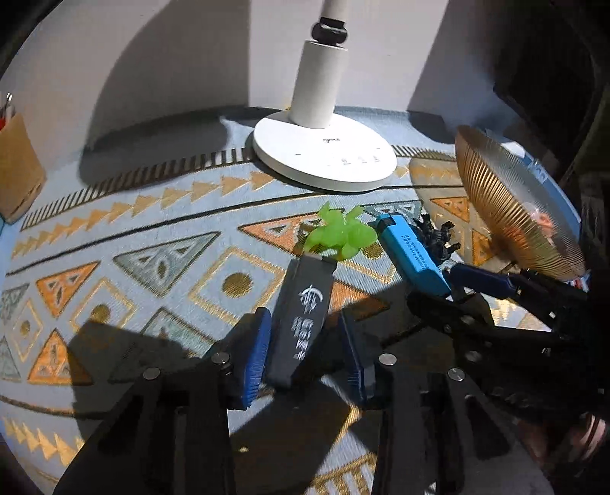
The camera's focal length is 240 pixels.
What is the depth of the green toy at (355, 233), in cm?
16.6
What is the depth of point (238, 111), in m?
0.254
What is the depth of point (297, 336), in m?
0.113
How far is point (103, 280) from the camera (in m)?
0.118
